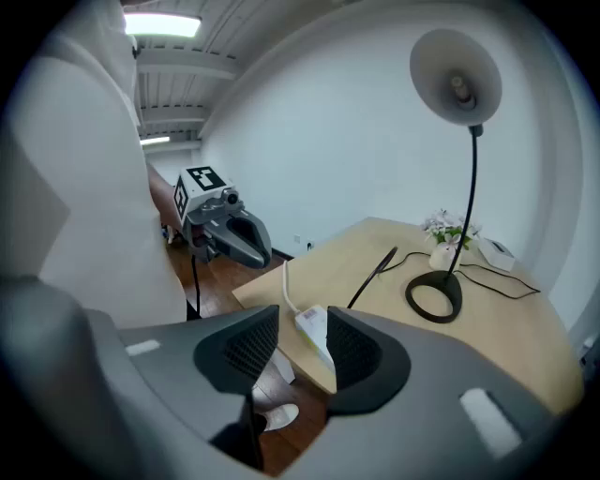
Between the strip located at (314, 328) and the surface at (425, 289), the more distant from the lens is the surface at (425, 289).
